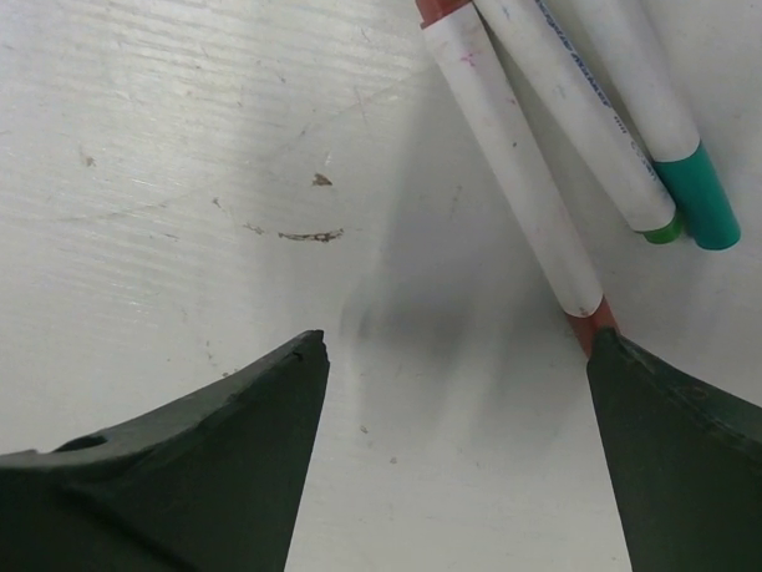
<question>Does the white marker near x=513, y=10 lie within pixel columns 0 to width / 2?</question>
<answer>No</answer>
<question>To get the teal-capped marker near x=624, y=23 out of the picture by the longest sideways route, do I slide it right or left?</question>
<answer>Left</answer>
